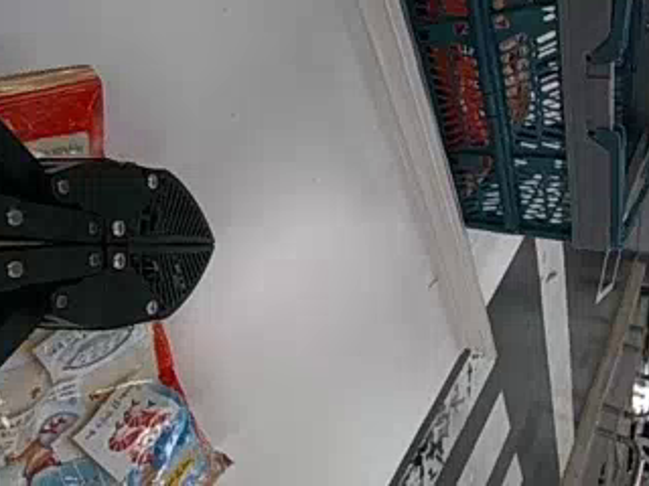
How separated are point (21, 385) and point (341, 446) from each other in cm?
26.7

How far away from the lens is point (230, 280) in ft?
0.896

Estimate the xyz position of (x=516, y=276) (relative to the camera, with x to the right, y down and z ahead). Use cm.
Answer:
(127.5, 22.3, 287.2)

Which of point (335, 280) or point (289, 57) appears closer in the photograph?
point (289, 57)

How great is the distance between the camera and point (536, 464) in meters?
4.197

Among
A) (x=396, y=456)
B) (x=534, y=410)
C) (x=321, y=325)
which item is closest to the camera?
(x=321, y=325)

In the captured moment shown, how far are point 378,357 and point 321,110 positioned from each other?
0.230 m

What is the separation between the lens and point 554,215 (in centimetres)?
39.4

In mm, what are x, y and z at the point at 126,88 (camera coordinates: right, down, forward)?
(-94, -74, 212)

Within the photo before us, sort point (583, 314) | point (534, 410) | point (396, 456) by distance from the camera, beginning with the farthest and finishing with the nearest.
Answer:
point (583, 314), point (534, 410), point (396, 456)

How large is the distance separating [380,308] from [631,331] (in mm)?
7951

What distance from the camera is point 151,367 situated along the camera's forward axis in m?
0.228

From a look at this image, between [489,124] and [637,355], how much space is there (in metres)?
8.543

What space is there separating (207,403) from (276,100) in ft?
0.638

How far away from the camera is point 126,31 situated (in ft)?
0.683

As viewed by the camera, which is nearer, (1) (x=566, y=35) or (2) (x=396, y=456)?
(1) (x=566, y=35)

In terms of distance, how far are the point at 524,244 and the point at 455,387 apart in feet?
3.620

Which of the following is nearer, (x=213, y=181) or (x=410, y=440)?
(x=213, y=181)

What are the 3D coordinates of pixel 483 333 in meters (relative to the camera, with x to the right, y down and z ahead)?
(0.186, 0.105, 0.506)

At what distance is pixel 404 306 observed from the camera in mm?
428

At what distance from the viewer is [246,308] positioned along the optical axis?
0.937ft

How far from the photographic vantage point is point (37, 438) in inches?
7.82

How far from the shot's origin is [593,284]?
15.827 ft
